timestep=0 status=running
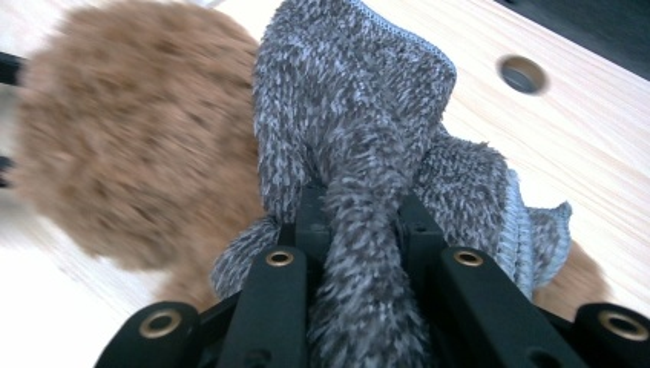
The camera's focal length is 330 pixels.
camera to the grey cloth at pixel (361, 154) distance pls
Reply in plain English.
9 centimeters or so.
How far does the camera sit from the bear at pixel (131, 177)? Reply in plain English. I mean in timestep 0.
12 centimeters from the camera.
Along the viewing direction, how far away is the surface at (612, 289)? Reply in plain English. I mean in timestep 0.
The surface at (612, 289) sits about 24 centimeters away.
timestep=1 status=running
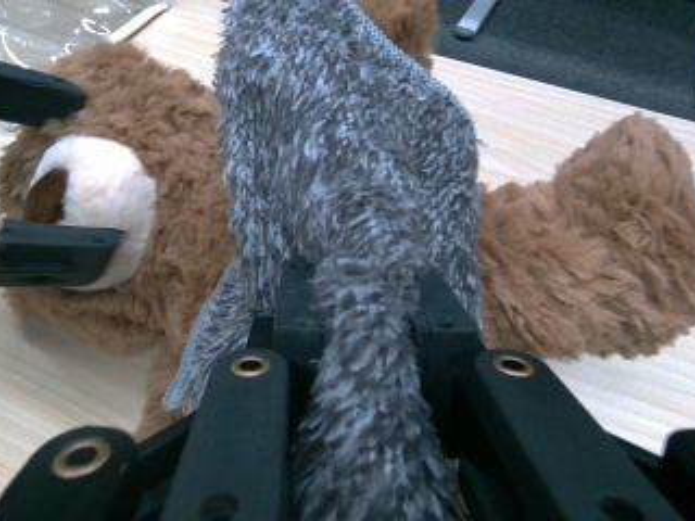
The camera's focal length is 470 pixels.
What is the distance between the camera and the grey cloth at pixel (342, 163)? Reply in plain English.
9 centimeters.
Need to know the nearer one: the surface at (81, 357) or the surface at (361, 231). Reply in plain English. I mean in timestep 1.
The surface at (361, 231).
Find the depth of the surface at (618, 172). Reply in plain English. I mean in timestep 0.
Roughly 28 centimeters.
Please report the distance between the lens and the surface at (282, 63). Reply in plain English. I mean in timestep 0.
The camera is 13 centimeters from the surface at (282, 63).
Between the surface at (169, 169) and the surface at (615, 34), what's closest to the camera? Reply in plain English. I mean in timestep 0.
The surface at (169, 169).
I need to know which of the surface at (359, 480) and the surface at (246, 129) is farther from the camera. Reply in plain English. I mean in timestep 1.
That would be the surface at (246, 129).
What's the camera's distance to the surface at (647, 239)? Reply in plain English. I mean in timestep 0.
26 centimeters or so.
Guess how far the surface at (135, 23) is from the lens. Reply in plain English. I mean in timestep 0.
The camera is 13 centimeters from the surface at (135, 23).
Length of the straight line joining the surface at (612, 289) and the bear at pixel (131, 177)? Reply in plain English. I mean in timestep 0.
Estimated: 31 centimeters.
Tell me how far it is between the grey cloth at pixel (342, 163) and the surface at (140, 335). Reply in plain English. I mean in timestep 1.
Close to 15 centimeters.
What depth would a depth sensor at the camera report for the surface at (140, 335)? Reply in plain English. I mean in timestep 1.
Maybe 20 centimeters.
